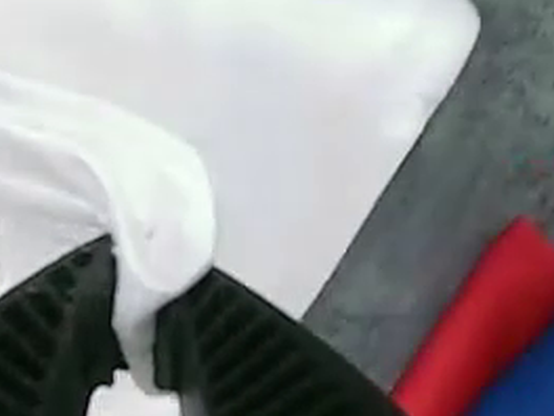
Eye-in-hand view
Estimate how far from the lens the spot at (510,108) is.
24.7cm.
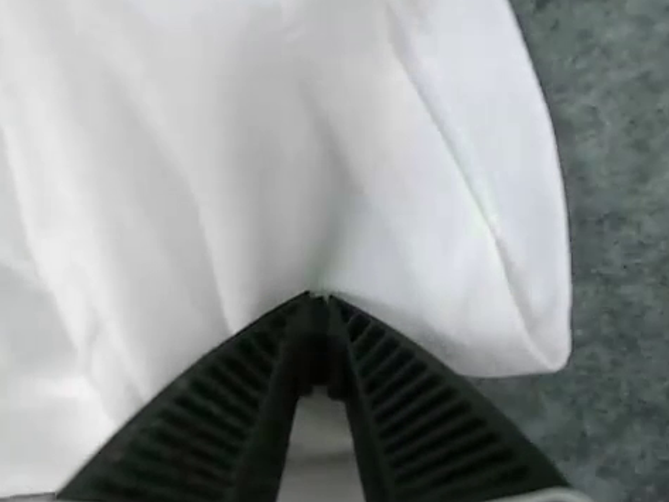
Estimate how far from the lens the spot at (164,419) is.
9.7cm.
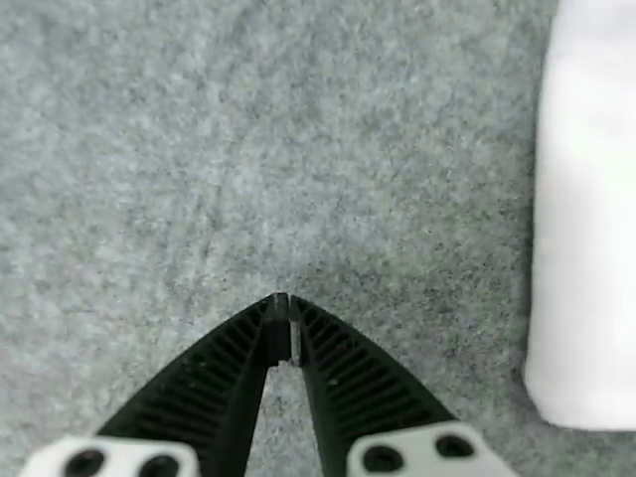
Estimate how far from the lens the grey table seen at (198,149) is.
12.9cm.
